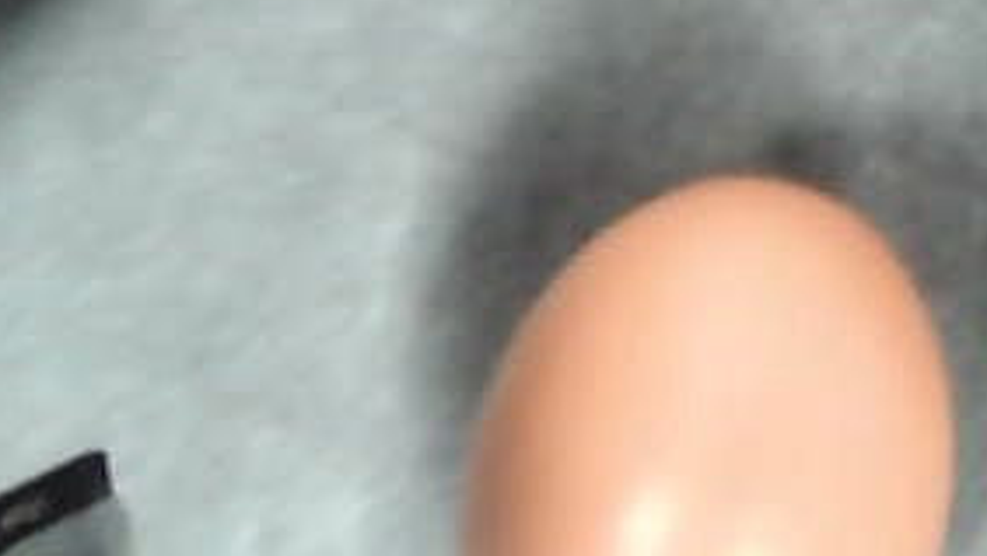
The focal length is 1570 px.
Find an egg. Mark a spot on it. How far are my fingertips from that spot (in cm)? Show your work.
Where the fingertips would meet: at (677, 495), depth ≈ 13.4 cm
Egg: at (708, 501), depth ≈ 13.3 cm
Ahead = object depth - fingertip depth = 13.3 - 13.4 = -0.1 cm
Right of the fingertips ≈ 0.3 cm
Down from the fingertips ≈ 0.0 cm
Total distance = sqrt(ahead^2 + right^2 + down^2) = sqrt((-0.1)^2 + 0.3^2 + 0.0^2) = 0.3 cm
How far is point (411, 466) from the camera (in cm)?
17.0
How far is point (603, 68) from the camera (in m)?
0.169
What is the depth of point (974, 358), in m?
0.164
